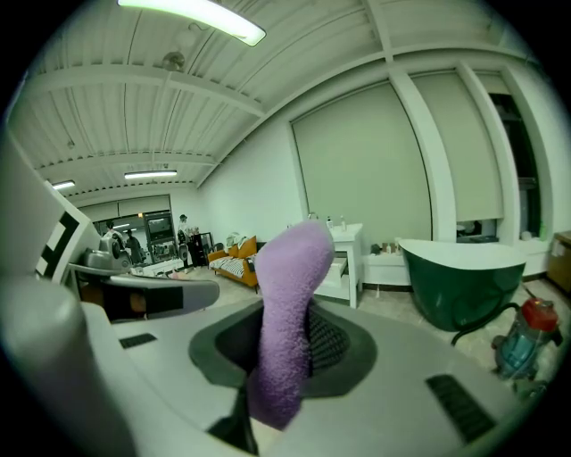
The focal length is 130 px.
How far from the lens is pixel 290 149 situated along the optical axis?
1.75 metres

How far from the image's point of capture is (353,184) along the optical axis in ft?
4.90

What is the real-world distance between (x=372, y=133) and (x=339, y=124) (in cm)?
44.4

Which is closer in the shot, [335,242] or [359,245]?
[335,242]

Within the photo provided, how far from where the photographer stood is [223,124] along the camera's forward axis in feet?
6.12

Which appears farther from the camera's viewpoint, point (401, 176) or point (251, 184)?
point (251, 184)

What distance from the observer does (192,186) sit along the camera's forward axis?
3.94 meters

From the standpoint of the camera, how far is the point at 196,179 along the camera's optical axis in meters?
3.89

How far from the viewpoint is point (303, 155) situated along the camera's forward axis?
1.82 m

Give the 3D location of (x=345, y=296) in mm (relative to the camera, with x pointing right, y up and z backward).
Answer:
(551, -631, -1137)

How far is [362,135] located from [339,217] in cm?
106.6

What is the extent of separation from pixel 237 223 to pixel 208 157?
5.802 feet

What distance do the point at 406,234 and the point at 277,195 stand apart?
5.804 ft

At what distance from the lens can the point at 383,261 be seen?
1.26 meters

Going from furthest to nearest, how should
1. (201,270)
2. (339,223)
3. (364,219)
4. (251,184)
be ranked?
(201,270), (251,184), (339,223), (364,219)

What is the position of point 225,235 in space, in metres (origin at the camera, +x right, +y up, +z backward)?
(-1.612, -0.139, -3.324)

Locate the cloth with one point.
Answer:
(288, 303)

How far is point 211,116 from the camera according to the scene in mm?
1593
